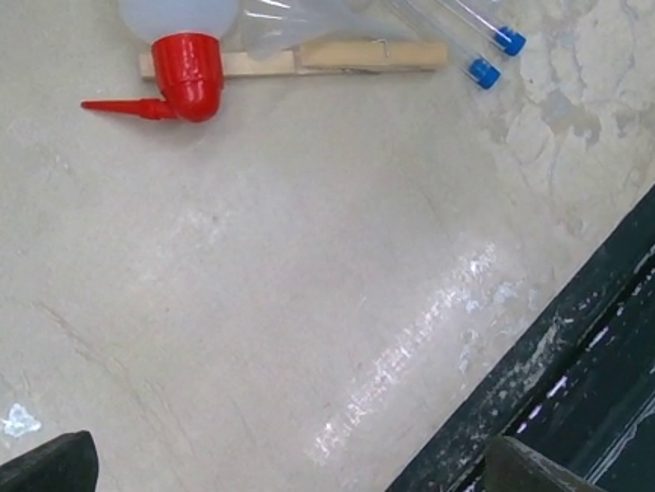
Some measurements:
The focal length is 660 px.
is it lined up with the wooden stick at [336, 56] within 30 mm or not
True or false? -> False.
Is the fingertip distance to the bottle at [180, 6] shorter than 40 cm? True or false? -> True.
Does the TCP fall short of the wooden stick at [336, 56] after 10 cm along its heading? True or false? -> True.
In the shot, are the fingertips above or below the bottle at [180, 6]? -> Below.
